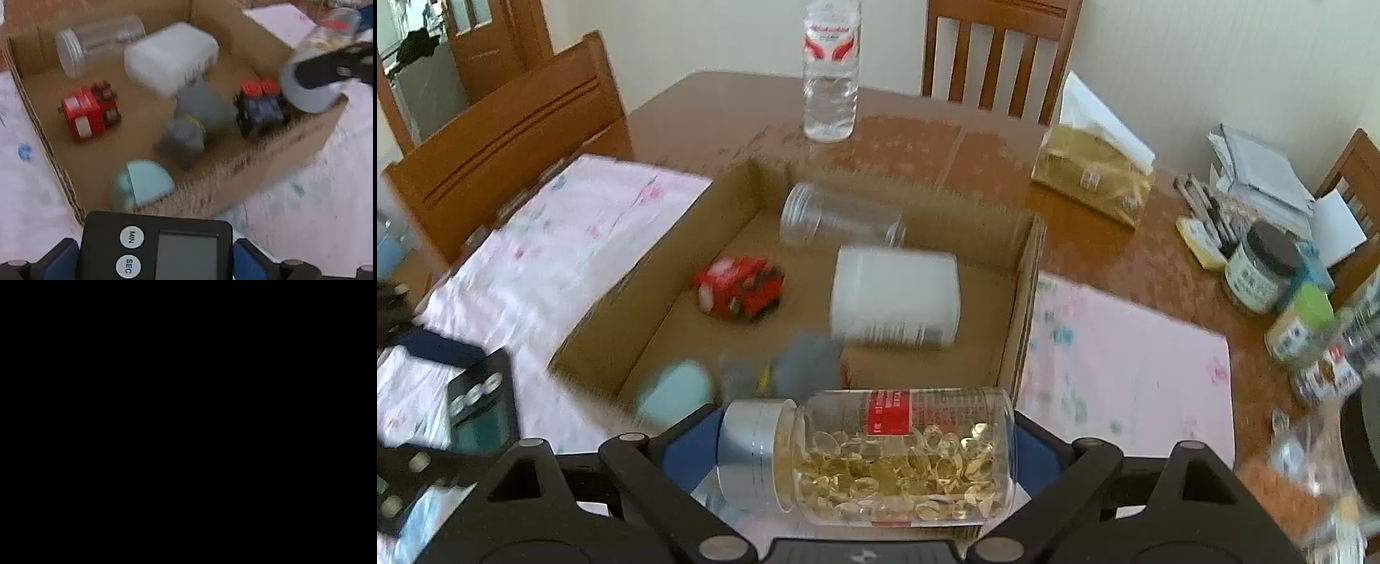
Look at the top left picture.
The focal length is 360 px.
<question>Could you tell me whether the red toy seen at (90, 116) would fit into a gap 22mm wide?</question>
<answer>No</answer>
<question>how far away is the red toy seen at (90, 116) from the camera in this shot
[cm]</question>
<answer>The camera is separated from the red toy seen at (90, 116) by 30cm.</answer>
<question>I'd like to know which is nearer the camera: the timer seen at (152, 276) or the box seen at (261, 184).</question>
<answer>Checking the timer seen at (152, 276) against the box seen at (261, 184), the one with less depth is the timer.</answer>
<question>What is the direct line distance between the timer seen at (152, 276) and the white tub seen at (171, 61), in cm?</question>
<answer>The distance from the timer seen at (152, 276) to the white tub seen at (171, 61) is 24cm.</answer>
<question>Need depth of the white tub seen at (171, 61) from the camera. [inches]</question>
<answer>The estimated depth of the white tub seen at (171, 61) from the camera is 13in.</answer>
